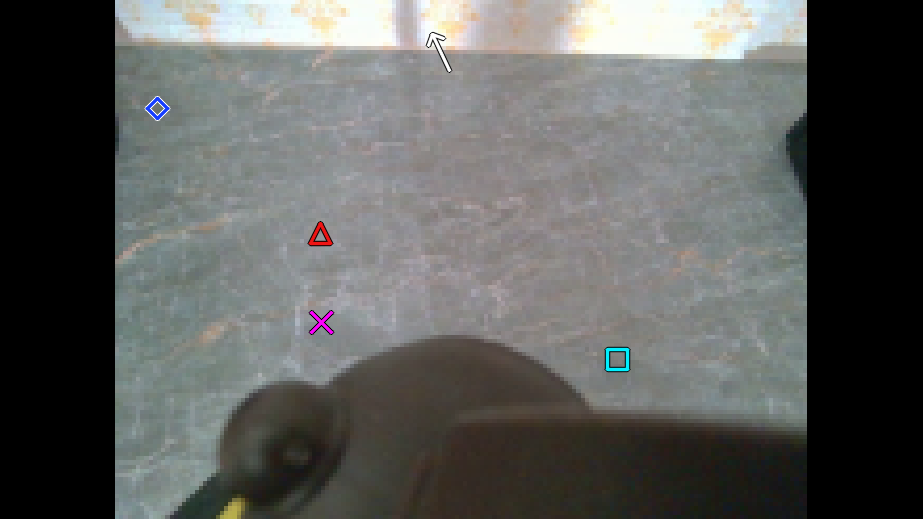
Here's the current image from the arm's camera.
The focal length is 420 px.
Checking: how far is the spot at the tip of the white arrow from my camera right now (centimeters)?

46.6

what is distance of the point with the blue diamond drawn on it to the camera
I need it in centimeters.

42.8

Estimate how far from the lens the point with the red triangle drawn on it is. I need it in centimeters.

34.7

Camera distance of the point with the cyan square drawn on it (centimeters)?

29.0

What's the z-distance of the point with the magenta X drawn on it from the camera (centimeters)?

30.6

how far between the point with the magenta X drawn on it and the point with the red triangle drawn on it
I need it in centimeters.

8.0

